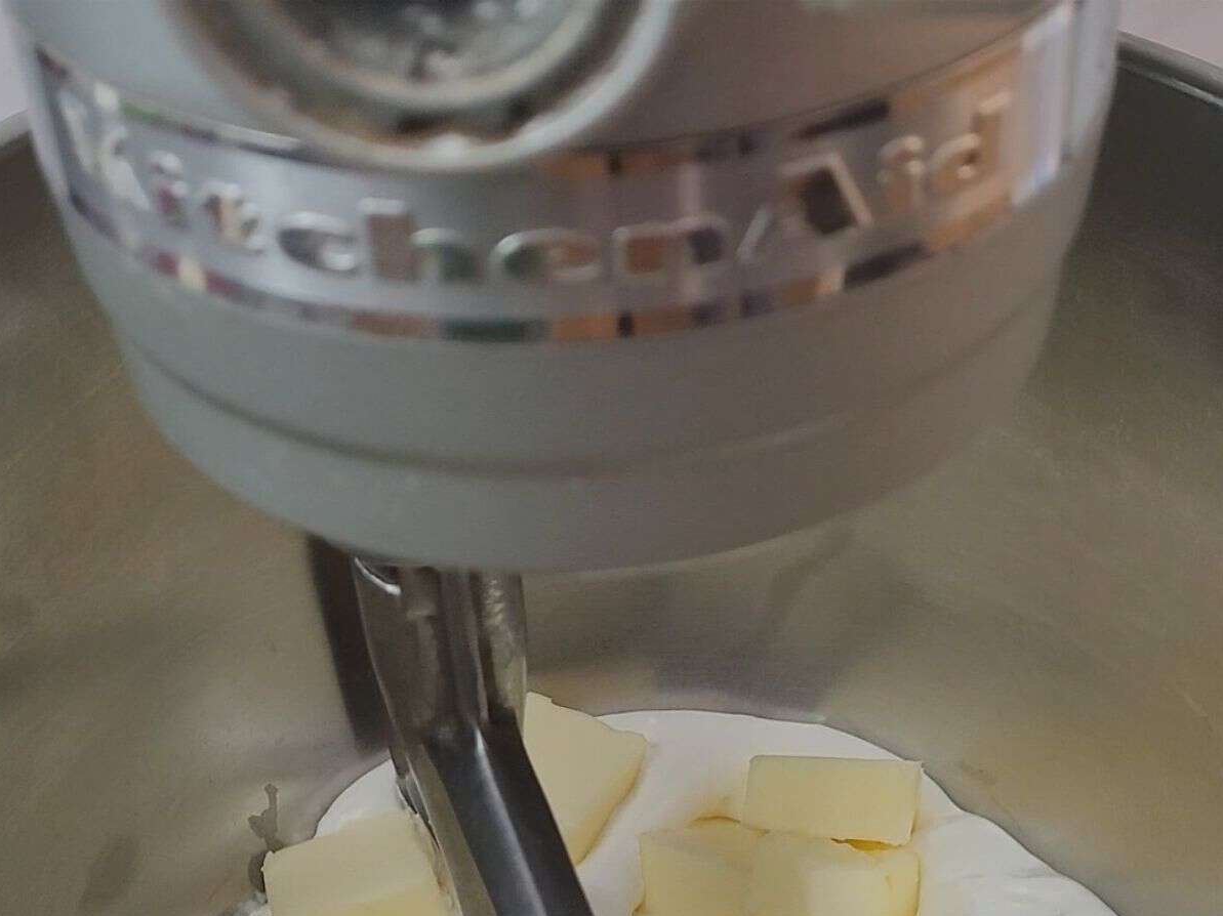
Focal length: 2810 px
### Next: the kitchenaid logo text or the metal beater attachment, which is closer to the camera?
kitchenaid logo text

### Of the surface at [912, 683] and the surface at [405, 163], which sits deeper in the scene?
surface at [912, 683]

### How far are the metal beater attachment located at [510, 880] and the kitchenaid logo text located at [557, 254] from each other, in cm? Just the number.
10.2

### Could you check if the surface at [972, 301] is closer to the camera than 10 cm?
Nope

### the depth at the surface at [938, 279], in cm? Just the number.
25.5

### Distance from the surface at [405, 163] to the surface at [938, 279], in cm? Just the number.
5.0

